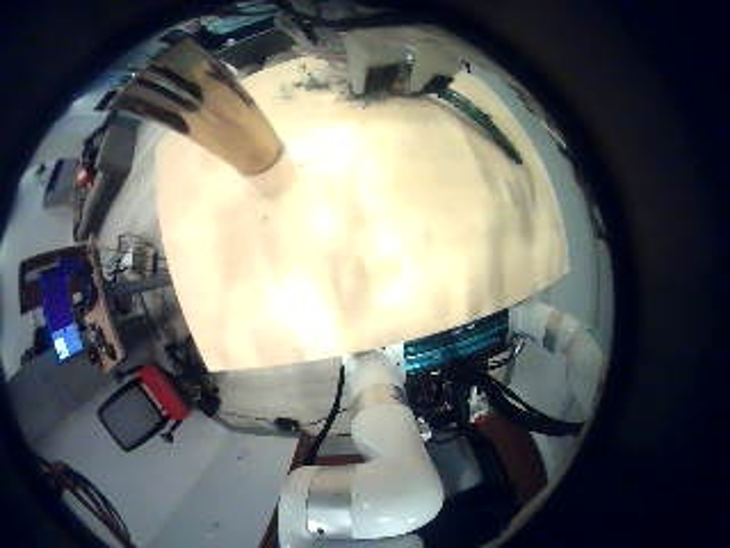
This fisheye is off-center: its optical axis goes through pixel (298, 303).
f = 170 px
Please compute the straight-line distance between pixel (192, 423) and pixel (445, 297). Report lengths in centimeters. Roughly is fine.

approx. 241 centimeters

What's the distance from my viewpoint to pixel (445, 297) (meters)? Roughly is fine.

approx. 0.25 meters

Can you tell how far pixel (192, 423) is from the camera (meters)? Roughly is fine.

approx. 1.50 meters

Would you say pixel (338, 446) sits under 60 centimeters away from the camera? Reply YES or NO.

NO

